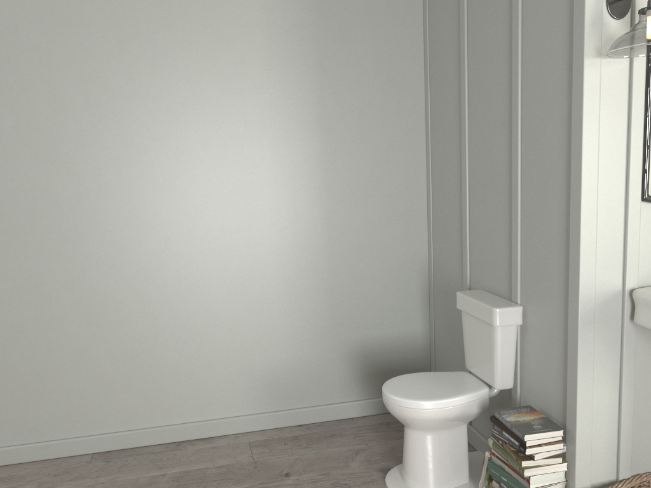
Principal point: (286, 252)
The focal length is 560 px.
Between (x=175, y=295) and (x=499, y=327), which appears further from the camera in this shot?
(x=175, y=295)

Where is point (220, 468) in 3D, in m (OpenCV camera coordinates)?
(-0.30, 1.00, 2.60)

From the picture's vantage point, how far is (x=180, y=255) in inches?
109

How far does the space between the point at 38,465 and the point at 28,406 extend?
0.29 meters

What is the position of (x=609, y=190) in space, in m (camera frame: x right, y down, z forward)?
(1.05, -0.20, 1.81)

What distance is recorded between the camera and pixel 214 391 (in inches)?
114

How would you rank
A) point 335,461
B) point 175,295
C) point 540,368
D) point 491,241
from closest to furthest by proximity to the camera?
point 540,368 → point 491,241 → point 335,461 → point 175,295

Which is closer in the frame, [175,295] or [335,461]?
[335,461]

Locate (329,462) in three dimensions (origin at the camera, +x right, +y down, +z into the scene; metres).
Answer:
(0.20, 0.97, 2.60)

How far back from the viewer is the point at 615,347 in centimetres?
190

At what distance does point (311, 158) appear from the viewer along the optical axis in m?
2.81

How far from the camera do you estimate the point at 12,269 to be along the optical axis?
2.64 meters

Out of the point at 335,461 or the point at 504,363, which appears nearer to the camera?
the point at 504,363

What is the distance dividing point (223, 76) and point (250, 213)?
669mm

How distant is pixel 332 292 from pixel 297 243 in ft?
1.06

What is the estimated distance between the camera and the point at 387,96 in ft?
9.30

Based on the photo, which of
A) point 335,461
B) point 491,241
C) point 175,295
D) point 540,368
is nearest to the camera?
point 540,368

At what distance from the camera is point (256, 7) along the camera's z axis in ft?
8.74

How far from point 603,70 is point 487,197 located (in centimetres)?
72

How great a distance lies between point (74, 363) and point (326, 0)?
2.15 meters

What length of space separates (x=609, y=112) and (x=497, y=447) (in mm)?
1227

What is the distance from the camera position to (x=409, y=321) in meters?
3.03

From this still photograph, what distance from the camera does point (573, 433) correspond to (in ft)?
6.32
